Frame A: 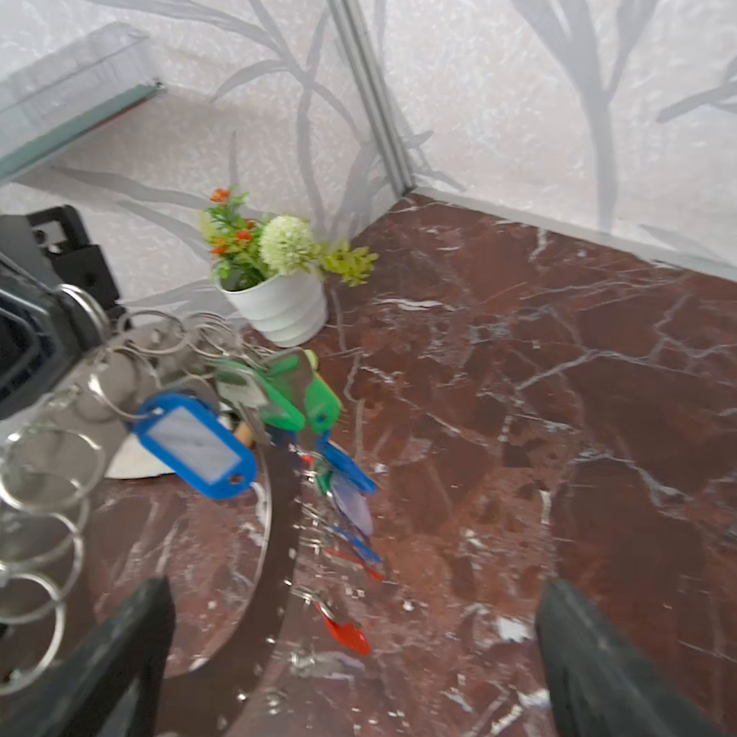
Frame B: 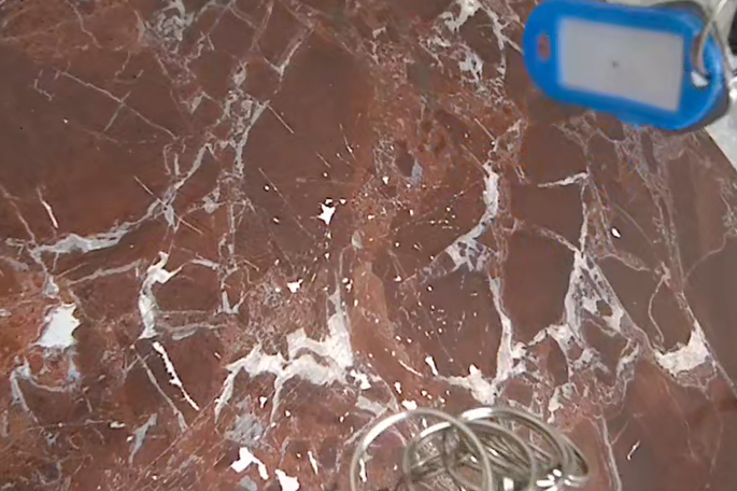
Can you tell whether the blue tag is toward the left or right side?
right

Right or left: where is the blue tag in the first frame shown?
left

